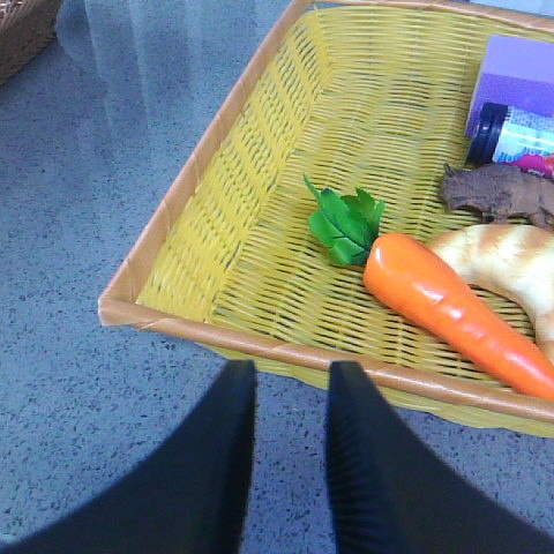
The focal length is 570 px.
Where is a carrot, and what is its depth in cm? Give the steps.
Pixel: (456, 312)
Opposite edges: (413, 322), (458, 274)
Size in the image = sqrt((458 - 413)**2 + (322 - 274)**2) = 66 px
True size ~ 3.7 cm
Distance from the camera = focal length * true size / size in the image = 570 * 3.7 / 66 = 32.0 cm
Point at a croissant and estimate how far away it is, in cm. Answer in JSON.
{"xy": [533, 283], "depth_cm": 32.1}
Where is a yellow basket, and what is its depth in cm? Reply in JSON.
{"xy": [203, 328], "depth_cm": 23.7}
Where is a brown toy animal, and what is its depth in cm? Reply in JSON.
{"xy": [509, 193], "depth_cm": 38.0}
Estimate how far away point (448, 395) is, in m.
0.227
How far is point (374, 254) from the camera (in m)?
0.322
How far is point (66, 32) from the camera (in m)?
0.536
